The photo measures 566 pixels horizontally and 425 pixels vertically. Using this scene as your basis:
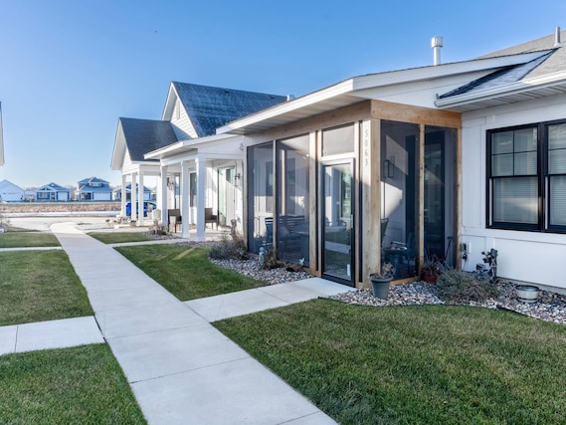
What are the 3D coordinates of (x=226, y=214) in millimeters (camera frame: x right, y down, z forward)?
(-2342, 81, 16839)

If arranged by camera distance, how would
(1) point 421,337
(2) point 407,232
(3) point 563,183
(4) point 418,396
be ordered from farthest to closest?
(2) point 407,232
(3) point 563,183
(1) point 421,337
(4) point 418,396

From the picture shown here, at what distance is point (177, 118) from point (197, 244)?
33.5 ft

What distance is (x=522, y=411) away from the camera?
2.90 meters

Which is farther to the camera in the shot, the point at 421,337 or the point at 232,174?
the point at 232,174

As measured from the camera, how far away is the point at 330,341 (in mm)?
4360

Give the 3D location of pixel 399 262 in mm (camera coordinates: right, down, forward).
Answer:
(2065, 880, 7083)

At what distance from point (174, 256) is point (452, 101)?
24.0 ft

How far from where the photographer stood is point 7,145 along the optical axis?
23320mm

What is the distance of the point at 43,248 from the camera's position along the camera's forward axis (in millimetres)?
11913

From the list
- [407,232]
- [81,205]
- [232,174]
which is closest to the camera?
[407,232]

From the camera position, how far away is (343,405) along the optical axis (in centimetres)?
307

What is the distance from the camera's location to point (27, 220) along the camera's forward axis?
2636 cm

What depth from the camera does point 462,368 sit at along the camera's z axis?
362 centimetres

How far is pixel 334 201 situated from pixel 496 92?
307 centimetres

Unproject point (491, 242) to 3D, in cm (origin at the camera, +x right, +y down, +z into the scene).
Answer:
(366, 52, 694)

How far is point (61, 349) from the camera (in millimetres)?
4284

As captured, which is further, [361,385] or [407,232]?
[407,232]

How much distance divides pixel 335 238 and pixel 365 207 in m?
1.05

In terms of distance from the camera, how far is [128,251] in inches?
440

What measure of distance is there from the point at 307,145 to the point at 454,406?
18.6 feet

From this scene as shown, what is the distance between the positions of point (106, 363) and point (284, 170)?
223 inches

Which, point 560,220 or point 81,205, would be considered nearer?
point 560,220
